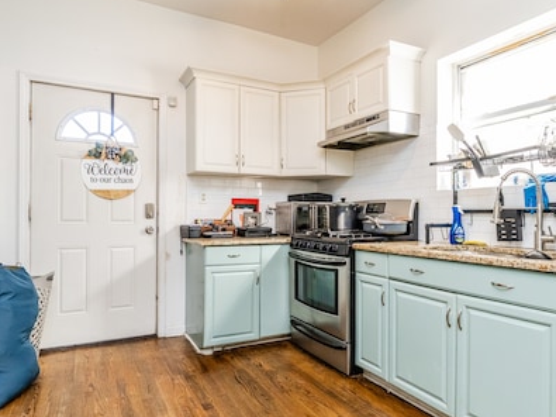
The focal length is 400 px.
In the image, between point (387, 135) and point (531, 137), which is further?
point (387, 135)

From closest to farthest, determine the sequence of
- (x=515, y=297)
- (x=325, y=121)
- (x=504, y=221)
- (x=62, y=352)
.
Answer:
(x=515, y=297), (x=504, y=221), (x=62, y=352), (x=325, y=121)

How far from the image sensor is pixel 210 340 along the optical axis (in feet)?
9.96

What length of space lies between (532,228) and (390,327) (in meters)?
0.99

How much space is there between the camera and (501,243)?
239cm

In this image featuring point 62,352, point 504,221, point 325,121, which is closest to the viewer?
point 504,221

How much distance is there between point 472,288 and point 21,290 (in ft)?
8.07

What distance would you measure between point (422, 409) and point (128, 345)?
92.8 inches

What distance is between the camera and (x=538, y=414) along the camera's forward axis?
1.53 meters

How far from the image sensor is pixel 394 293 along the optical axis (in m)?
2.30

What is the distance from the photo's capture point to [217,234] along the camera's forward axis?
3.40 meters

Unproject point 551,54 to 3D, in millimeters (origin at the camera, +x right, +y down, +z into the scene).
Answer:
(1665, -934, 2406)

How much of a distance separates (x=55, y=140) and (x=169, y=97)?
3.30ft

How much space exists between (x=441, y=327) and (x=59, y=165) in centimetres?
307

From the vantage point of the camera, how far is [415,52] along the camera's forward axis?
304 cm

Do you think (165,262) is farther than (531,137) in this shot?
Yes

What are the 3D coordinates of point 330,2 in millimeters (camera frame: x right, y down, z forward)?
(462, -1804, 3558)

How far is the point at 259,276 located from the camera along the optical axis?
3.21 meters

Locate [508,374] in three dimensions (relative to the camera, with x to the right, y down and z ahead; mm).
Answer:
(994, 714, 1652)

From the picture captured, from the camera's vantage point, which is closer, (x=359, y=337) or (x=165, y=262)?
(x=359, y=337)

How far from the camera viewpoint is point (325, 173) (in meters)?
3.78

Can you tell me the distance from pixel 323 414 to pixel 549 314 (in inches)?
48.9

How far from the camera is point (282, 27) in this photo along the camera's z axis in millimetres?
4049
